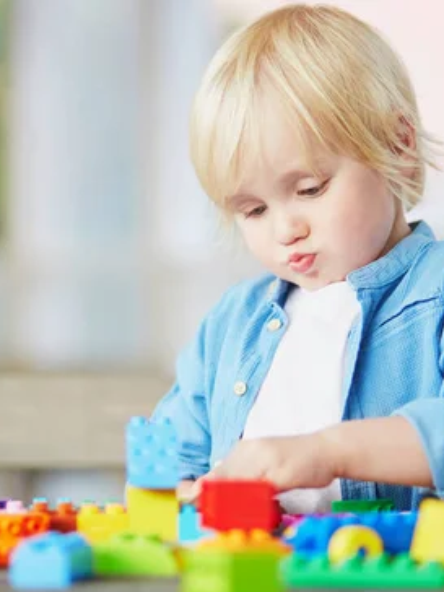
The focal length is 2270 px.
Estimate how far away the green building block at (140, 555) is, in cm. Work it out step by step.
Edge pixels: (92, 556), (176, 556)
Actual size ≈ 4.1 cm
Size in pixels = 176 − 92 = 84 px
Distance = focal length × actual size / size in pixels = 2270 × 4.1 / 84 = 110.8 cm
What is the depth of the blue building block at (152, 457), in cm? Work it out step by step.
Edge pixels: (152, 418), (152, 489)
Actual size ≈ 3.6 cm
Size in pixels = 489 − 418 = 71 px
Distance = focal length × actual size / size in pixels = 2270 × 3.6 / 71 = 115.1 cm
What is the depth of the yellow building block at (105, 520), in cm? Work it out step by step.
Edge pixels: (76, 523), (128, 523)
Actual size ≈ 2.8 cm
Size in pixels = 128 − 76 = 52 px
Distance = focal length × actual size / size in pixels = 2270 × 2.8 / 52 = 122.2 cm
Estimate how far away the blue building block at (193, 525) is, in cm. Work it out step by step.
Edge pixels: (190, 503), (190, 544)
Actual size ≈ 2.1 cm
Size in pixels = 544 − 503 = 41 px
Distance = focal length × actual size / size in pixels = 2270 × 2.1 / 41 = 116.3 cm
